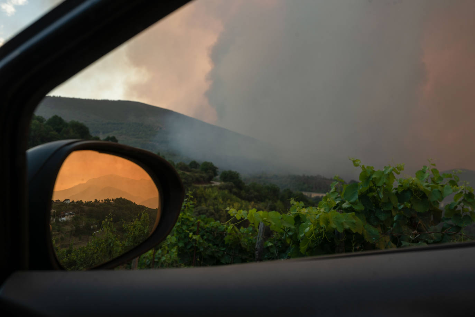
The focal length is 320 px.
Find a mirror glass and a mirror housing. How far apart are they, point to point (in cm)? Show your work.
Mirror glass: at (100, 208), depth ≈ 51.3 cm
Mirror housing: at (45, 185), depth ≈ 38.6 cm
Gap across the image ≈ 4.8 cm
Depth gap = 51.3 - 38.6 = 12.7 cm
Straight-line distance = √(gap across the image² + depth gap²) = √(4.8² + 12.7²) = 13.6 cm
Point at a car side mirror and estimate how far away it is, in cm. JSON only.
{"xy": [98, 204], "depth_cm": 51.0}
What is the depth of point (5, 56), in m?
0.332
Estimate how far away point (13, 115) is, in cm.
34.0
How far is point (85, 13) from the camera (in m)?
0.314
